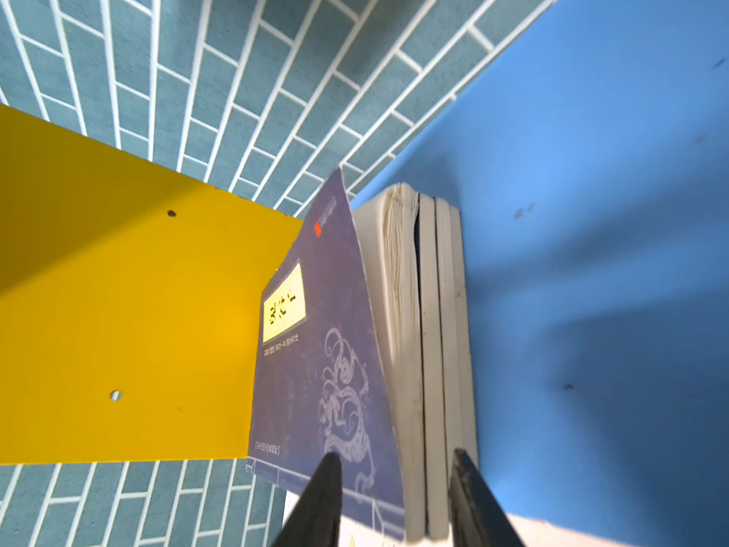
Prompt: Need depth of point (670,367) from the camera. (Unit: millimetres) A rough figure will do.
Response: 83

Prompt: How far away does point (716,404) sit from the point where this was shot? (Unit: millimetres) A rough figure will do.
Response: 73

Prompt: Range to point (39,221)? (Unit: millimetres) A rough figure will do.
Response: 231

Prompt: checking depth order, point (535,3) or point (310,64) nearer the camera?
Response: point (535,3)

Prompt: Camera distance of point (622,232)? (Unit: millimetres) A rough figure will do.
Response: 101

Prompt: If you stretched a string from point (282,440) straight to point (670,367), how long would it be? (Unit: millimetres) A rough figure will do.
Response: 187

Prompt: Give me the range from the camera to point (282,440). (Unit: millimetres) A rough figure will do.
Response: 195

